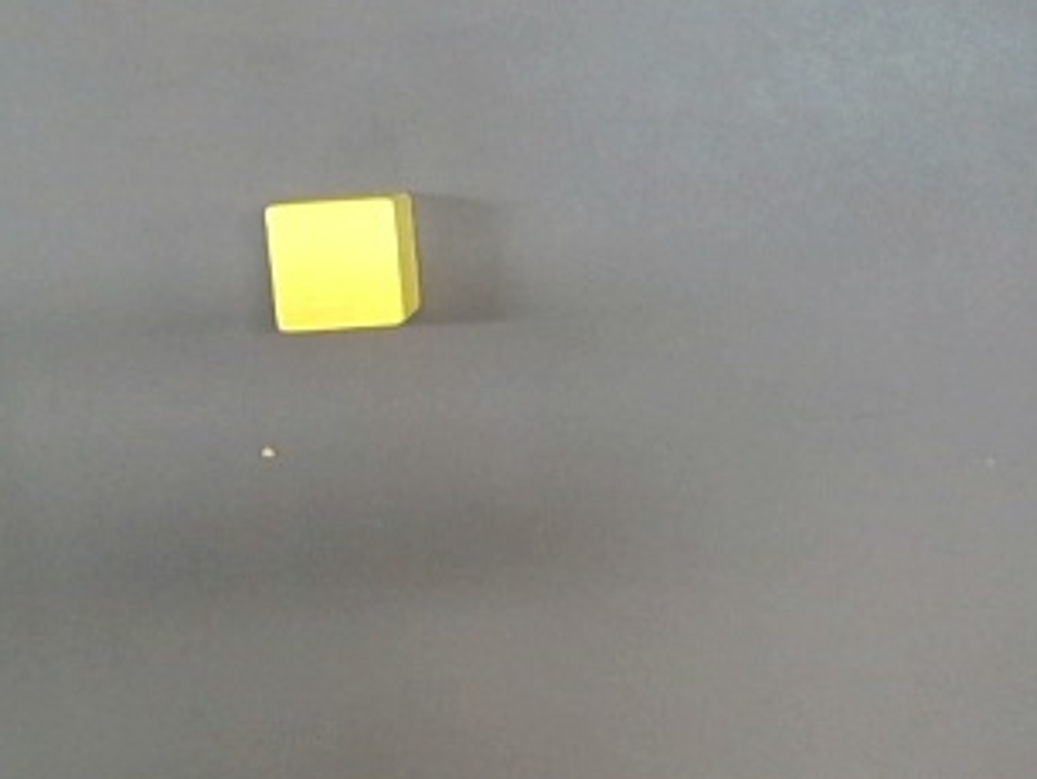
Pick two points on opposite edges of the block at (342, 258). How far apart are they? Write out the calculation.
Actual size ≈ 4.7 cm
Edge pixels: (338, 202), (348, 327)
Size in pixels = sqrt((348 - 338)^2 + (327 - 202)^2) = 125 px
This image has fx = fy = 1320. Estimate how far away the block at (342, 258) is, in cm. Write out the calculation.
Distance = focal length * actual size / size in pixels = 1320 * 4.7 / 125 = 49.6 cm
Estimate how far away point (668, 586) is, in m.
0.58
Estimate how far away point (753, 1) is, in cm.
53.5
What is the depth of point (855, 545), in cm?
57.6
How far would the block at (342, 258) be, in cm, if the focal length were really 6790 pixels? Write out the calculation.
Distance = focal length * actual size / size in pixels = 6790 * 4.7 / 125 = 255.3 cm
